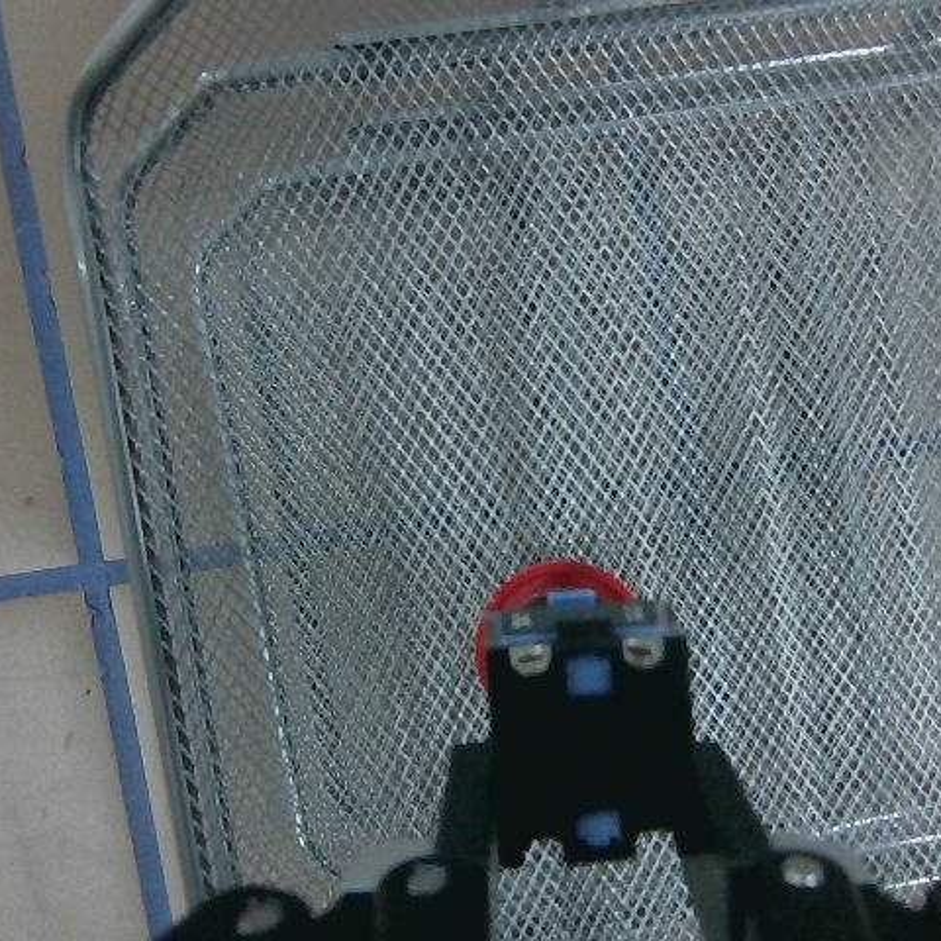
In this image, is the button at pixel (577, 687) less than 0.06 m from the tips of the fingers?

yes

